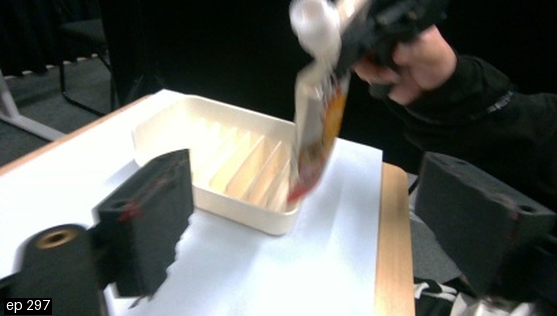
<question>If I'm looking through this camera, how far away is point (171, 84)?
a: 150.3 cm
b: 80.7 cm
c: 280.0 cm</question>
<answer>a: 150.3 cm</answer>
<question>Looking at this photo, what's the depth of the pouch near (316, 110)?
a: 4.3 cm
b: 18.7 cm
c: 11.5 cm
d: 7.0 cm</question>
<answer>b: 18.7 cm</answer>
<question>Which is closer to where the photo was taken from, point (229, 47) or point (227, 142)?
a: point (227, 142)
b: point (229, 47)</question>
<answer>a: point (227, 142)</answer>
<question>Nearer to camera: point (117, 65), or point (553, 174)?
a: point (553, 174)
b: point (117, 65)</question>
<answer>a: point (553, 174)</answer>
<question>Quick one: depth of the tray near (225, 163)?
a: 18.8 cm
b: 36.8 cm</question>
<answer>b: 36.8 cm</answer>
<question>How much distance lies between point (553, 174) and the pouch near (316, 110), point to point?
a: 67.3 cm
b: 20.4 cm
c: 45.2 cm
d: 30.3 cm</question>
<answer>d: 30.3 cm</answer>
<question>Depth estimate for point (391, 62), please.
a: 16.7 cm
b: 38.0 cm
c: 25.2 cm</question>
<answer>c: 25.2 cm</answer>
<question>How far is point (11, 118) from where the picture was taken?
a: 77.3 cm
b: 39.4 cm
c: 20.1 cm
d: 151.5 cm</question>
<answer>d: 151.5 cm</answer>
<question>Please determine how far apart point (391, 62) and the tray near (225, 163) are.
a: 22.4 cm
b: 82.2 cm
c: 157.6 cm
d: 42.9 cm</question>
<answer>a: 22.4 cm</answer>
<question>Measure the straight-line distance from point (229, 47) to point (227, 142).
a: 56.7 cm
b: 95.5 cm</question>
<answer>b: 95.5 cm</answer>
